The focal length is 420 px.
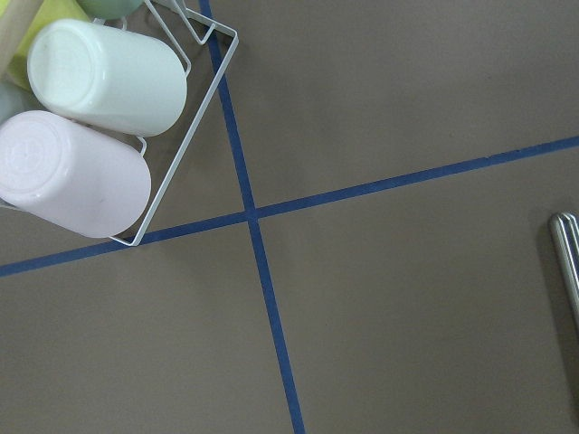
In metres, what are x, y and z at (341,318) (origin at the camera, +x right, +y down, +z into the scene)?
(0.048, 0.092, 0.389)

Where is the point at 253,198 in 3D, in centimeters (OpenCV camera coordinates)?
(-3.4, -2.0, 39.8)

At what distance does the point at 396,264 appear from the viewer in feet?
1.293

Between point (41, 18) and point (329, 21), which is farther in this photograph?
point (329, 21)

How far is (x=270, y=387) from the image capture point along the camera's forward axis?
38.2 centimetres

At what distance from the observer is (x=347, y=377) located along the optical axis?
384 mm

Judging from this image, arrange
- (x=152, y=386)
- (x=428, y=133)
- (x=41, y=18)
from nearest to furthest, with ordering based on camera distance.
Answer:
1. (x=41, y=18)
2. (x=152, y=386)
3. (x=428, y=133)

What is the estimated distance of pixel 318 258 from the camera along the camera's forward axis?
15.50 inches

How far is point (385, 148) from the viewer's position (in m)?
0.404

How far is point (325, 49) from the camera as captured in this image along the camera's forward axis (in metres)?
0.412

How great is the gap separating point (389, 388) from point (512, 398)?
11.4cm

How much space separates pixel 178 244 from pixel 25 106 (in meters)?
0.170

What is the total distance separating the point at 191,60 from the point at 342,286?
261 mm

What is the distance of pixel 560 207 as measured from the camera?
40.1 centimetres

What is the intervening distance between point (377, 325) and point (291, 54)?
0.271 meters

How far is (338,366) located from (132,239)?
223mm

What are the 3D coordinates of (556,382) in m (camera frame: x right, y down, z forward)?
(0.246, 0.151, 0.386)

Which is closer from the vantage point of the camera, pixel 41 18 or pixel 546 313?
pixel 41 18

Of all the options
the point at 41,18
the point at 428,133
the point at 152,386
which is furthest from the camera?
the point at 428,133

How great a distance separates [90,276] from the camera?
38.9 centimetres

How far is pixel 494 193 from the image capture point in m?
0.401

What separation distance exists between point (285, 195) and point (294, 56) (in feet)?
0.451
